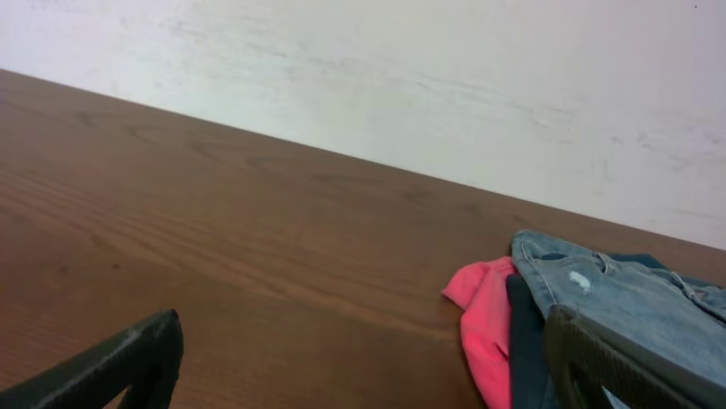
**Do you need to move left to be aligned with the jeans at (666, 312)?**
no

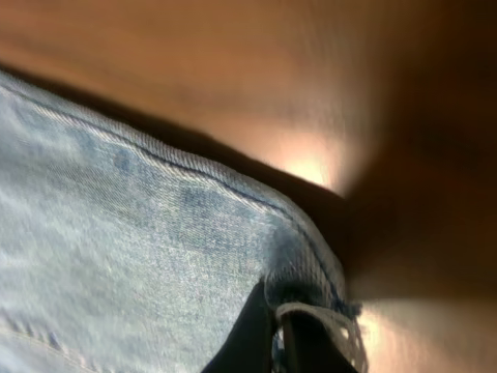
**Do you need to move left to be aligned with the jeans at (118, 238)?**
yes

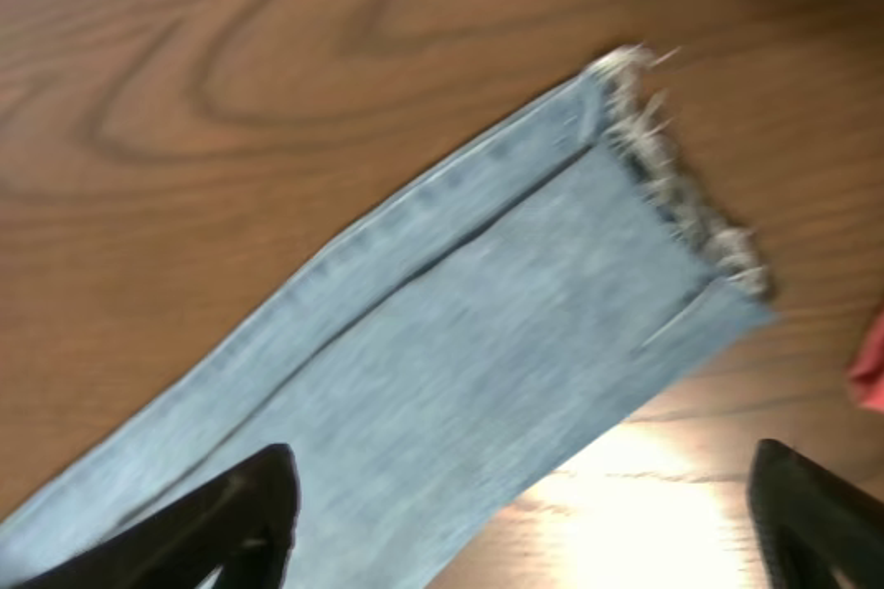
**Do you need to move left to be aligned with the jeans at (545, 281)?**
no

